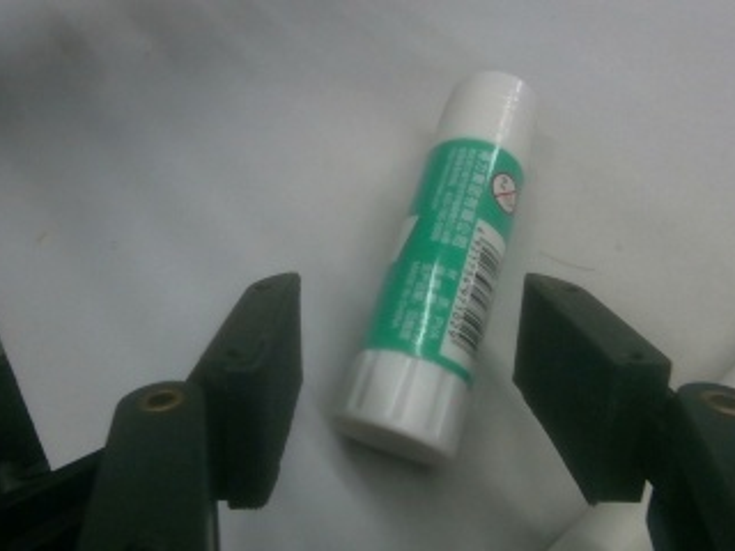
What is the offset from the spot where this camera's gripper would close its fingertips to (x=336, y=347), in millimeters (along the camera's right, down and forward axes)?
(-16, 11, 8)

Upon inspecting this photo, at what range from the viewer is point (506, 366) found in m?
0.117

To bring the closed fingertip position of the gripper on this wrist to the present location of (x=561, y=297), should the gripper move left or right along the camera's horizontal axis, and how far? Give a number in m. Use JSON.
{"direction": "right", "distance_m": 0.024}

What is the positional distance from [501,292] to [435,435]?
0.047 m

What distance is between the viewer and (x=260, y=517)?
0.338 feet

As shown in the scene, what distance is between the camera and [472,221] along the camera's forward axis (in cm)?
10.9

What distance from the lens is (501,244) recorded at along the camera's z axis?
0.113 meters

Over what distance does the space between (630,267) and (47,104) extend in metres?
0.187

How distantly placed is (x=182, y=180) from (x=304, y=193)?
0.037 m

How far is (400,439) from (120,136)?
0.424 ft

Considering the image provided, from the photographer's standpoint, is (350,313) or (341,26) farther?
(341,26)

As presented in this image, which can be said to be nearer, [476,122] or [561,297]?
[561,297]

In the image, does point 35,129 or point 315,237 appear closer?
point 315,237

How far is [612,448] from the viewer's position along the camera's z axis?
68mm

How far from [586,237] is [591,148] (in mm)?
33

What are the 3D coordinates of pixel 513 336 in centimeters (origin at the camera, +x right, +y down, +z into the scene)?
(3.5, 1.5, 12.1)

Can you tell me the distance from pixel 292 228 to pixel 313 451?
60 millimetres

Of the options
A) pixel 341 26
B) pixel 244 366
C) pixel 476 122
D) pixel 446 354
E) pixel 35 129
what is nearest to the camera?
pixel 244 366

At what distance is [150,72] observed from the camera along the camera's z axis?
0.171 m

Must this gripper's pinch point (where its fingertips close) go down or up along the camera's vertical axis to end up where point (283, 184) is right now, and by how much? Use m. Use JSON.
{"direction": "up", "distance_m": 0.033}

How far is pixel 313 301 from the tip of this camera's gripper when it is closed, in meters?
0.026

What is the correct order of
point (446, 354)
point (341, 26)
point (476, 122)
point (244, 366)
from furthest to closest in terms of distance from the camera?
point (341, 26)
point (476, 122)
point (446, 354)
point (244, 366)

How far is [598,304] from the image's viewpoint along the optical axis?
81mm

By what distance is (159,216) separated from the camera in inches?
5.56

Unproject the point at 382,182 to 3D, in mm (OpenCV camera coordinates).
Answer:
(4, -27, 145)

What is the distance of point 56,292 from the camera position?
0.131 meters

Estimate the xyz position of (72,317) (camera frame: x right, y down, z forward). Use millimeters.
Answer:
(-76, 11, 127)
